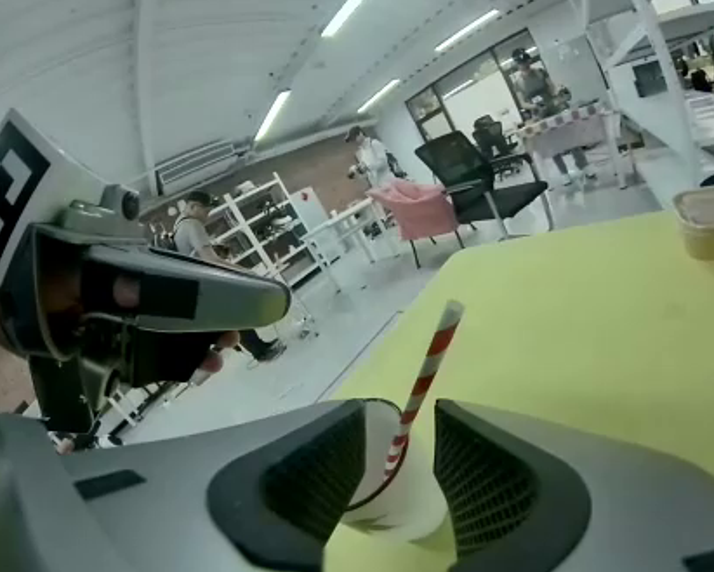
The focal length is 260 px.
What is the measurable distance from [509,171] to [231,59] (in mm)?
4498

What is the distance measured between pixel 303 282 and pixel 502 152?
424.9cm

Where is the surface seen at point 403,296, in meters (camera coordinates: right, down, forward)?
(0.387, 0.089, 2.140)

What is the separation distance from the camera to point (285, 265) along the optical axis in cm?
463.2

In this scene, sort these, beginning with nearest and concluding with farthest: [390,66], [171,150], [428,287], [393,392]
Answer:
[393,392]
[428,287]
[171,150]
[390,66]

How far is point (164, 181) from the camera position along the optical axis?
3.361 m

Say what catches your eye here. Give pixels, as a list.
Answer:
- red-and-white striped straw (429, 364)
- cup (398, 494)

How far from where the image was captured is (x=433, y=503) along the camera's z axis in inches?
6.46

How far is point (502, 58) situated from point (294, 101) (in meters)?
4.005

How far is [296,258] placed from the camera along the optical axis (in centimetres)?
488.5

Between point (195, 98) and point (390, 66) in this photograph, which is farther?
point (390, 66)

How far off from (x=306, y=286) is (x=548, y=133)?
155.52 inches

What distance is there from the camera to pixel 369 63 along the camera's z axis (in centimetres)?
367.9

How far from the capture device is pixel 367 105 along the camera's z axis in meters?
4.561

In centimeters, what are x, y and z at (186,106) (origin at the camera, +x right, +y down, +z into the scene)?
(-213.7, -210.3, 253.9)

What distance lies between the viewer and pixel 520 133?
1790mm

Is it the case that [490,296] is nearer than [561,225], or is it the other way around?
[490,296]

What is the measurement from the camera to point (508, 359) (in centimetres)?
24.3
